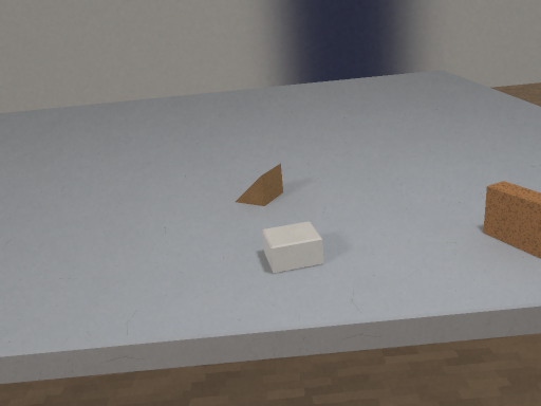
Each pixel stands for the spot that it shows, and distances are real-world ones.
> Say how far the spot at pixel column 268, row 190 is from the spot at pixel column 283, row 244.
17.7 cm
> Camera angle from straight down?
68°
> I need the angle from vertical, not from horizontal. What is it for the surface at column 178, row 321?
90°
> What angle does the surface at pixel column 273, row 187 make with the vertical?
0°
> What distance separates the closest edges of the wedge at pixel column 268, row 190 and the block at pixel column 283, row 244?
12.5 cm
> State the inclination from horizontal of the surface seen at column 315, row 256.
90°
